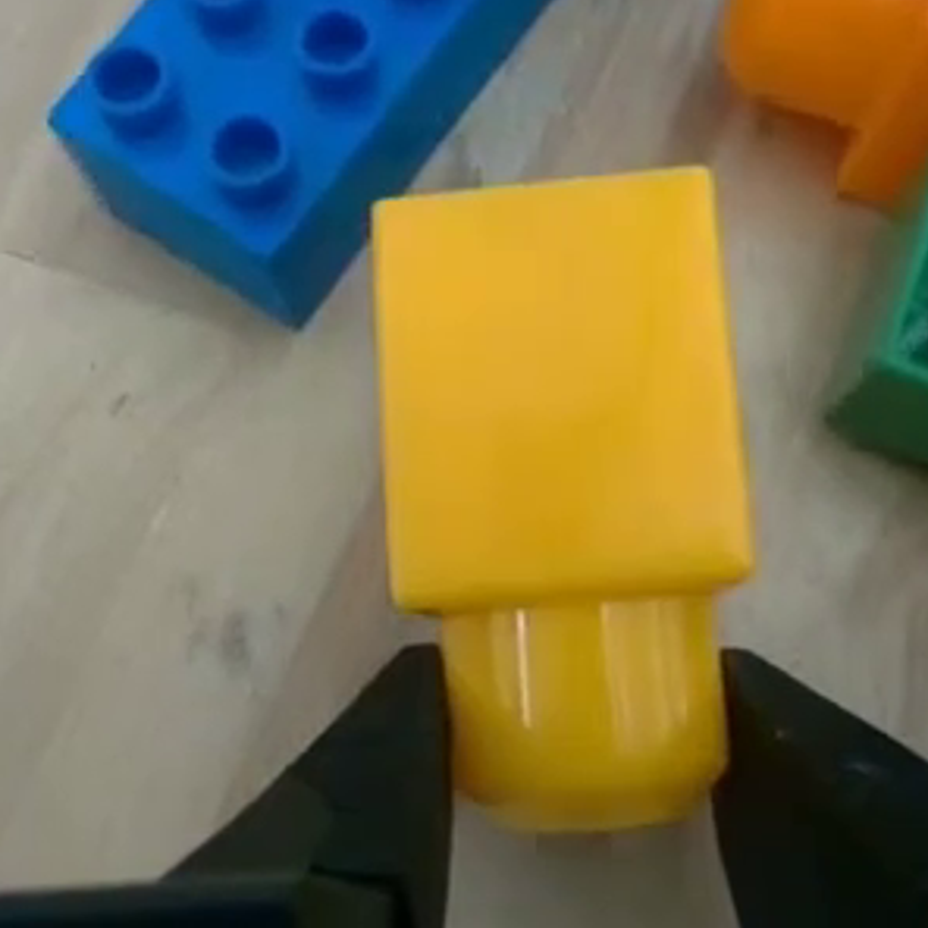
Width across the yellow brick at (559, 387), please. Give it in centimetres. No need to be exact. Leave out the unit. 3
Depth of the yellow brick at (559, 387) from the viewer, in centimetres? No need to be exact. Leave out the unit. 9
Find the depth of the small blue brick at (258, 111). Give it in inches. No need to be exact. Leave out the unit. 4
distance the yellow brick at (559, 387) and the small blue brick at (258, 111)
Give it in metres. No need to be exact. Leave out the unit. 0.05
